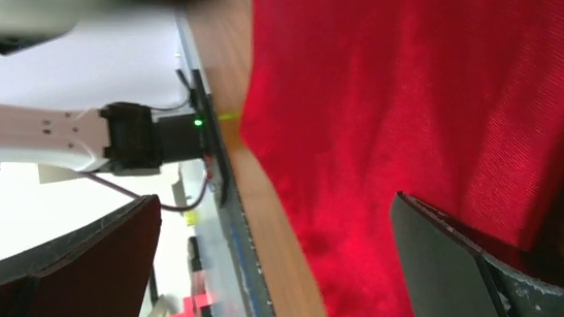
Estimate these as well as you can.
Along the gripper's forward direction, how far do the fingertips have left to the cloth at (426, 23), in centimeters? 3 centimeters
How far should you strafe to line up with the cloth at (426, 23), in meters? Right 0.05 meters
